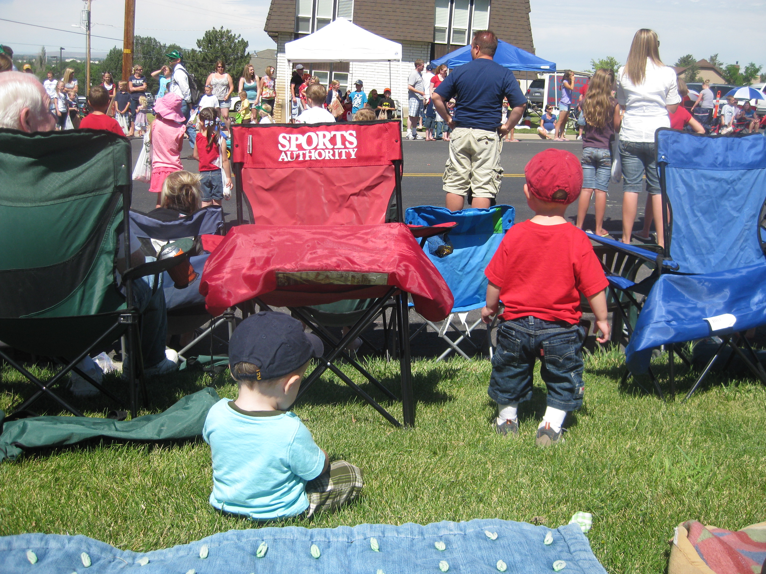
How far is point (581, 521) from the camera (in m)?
2.396
